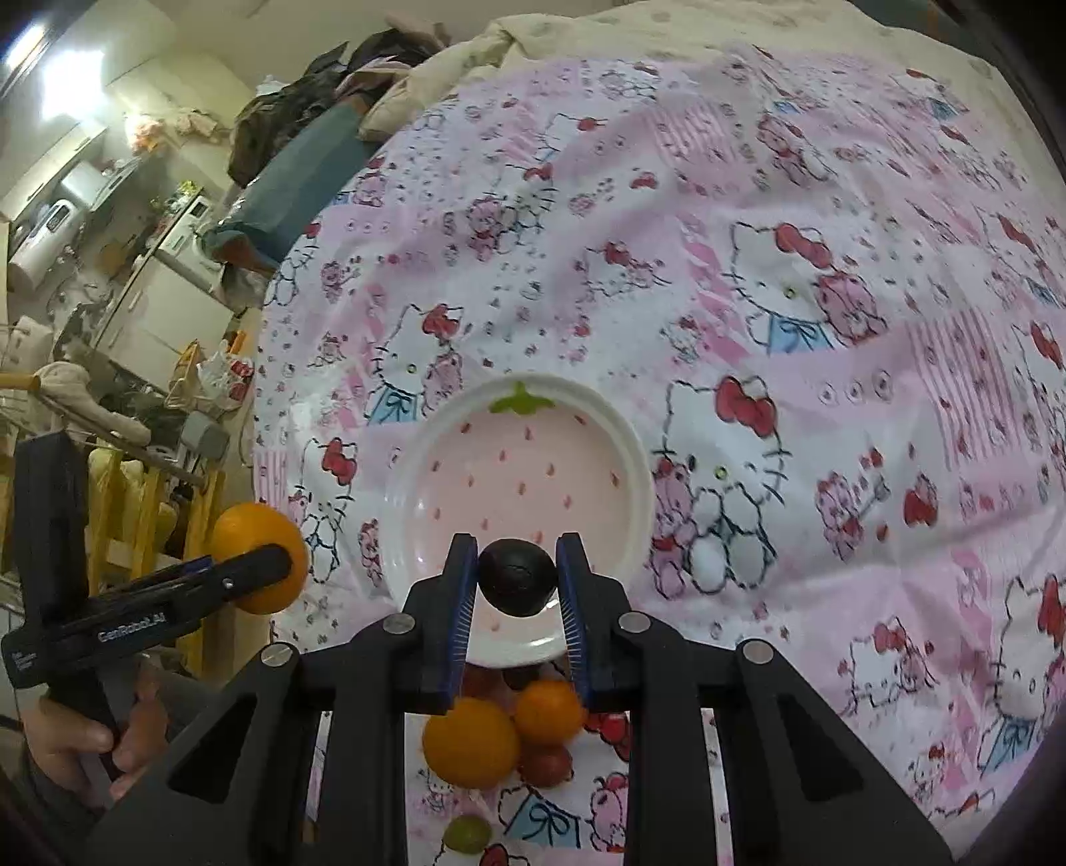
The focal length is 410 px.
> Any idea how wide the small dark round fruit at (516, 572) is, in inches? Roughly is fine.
1
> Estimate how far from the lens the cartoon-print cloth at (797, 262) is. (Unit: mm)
236
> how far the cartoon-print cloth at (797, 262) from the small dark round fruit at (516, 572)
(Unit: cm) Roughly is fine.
30
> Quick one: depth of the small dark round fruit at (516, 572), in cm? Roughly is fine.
11
